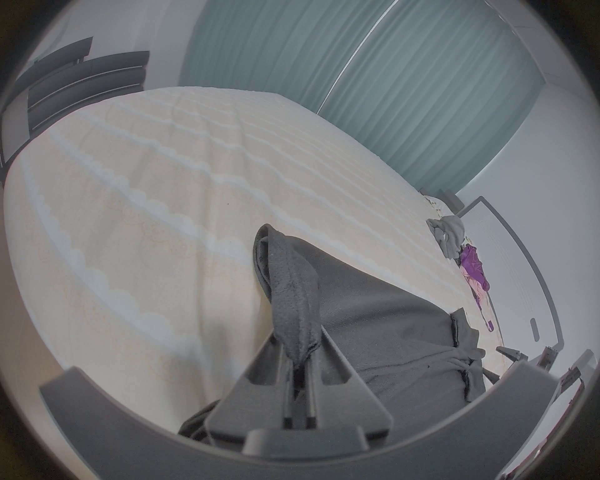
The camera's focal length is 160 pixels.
How much distance separates the camera from the spot at (231, 172)? I need it in m. Tell me briefly.
=> I'd say 0.184 metres.
The spot at (400, 130) is it farther from camera than the spot at (230, 227)? Return a boolean.
=> True
The spot at (362, 259): less than 0.5 metres from camera? Return a boolean.
=> True
Tell me how far into the scene the spot at (323, 263) sits, measured from the camera. I need it in m. Tell me briefly.
=> The spot at (323, 263) sits about 0.153 metres away.
Give me the range from the camera to the spot at (202, 318). I need it in m. Tell me briefly.
=> 0.089 metres from the camera.
What's the distance to the spot at (217, 290) from the camera position? I need it in m. Tell me briefly.
=> The camera is 0.104 metres from the spot at (217, 290).
